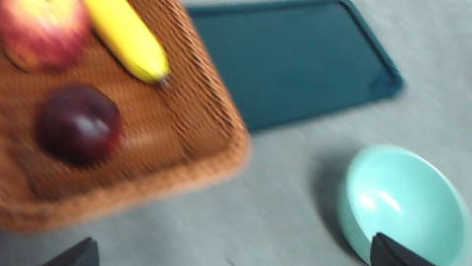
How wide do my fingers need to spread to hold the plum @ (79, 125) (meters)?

0.057 m

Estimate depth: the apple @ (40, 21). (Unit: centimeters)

33.2 cm

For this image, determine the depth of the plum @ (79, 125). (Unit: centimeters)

31.4 cm

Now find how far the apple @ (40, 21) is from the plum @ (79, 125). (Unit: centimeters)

8.7 cm

